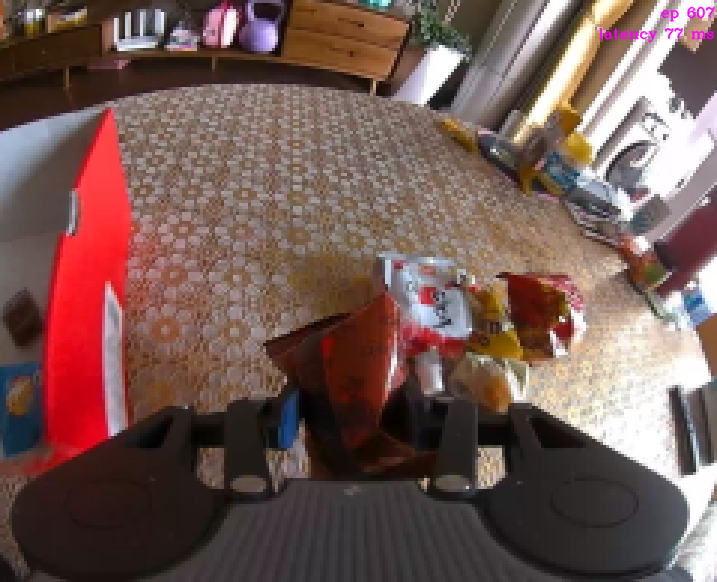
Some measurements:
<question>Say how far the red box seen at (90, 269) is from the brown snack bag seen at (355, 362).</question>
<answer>It's about 0.143 m.</answer>
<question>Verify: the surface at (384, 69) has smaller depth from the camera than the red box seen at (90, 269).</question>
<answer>no</answer>
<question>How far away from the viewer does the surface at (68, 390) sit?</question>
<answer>0.095 m from the camera.</answer>
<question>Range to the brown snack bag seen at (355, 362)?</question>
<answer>Its depth is about 0.133 m.</answer>
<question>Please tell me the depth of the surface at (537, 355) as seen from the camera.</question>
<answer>Close to 0.254 m.</answer>
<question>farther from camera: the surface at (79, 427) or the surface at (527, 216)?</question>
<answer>The surface at (527, 216), it's more distant.</answer>
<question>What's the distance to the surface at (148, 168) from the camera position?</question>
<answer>About 0.285 m from the camera.</answer>
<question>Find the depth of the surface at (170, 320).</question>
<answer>0.217 m, roughly.</answer>
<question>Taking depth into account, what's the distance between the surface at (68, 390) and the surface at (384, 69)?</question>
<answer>About 1.653 m, straight-line.</answer>
